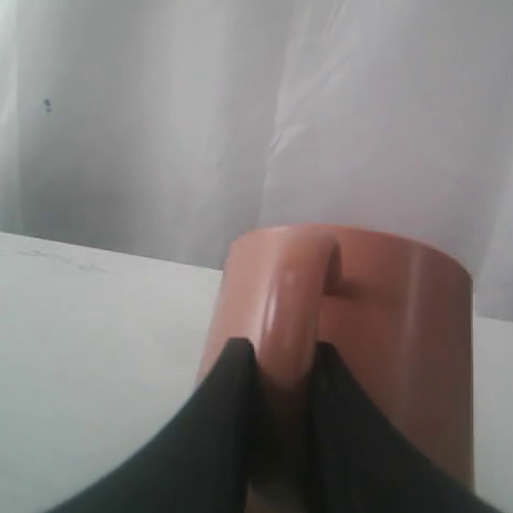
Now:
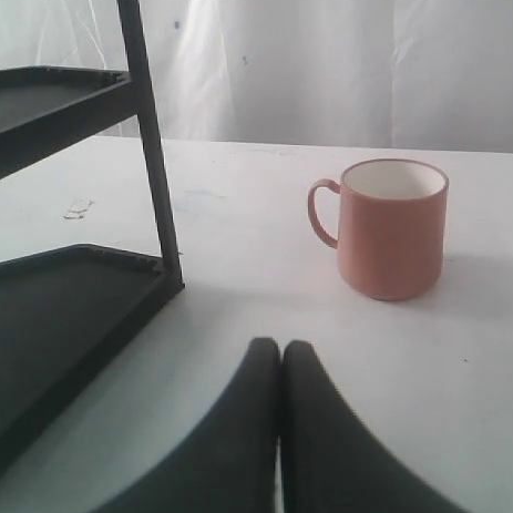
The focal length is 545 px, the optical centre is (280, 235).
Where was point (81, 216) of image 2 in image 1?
out of view
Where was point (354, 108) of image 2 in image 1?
[207, 202]
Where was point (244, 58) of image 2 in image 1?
[47, 101]
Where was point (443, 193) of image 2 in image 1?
out of view
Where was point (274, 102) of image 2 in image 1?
[88, 174]
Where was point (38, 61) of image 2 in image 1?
out of view
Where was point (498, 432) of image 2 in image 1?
out of view
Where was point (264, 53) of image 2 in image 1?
[80, 101]
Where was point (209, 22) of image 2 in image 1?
out of view
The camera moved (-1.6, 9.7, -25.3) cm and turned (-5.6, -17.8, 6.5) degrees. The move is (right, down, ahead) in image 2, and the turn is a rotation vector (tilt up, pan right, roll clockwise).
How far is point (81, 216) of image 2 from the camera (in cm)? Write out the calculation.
Same point in image 1: out of view, so can't triangulate
Depth by eye: about 59.5 cm
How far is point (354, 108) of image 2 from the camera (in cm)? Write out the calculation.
Same point in image 1: (207, 202)
Lens distortion: small
Corrected for the turn = (207, 202) rotated by (5.6, 17.8, -6.5) degrees = (371, 146)
Shift in y = 146 - 108 = 38 px
Pixels from centre = 146 - 235 = -89 px
Depth = (focal length * move down - pixels from centre * move ahead) / shift = (545 * 9.7 - (-89) * (-25.3)) / 38 = (5286.5 - 2251.7) / 38 = 3034.8 / 38 = 79.9 cm
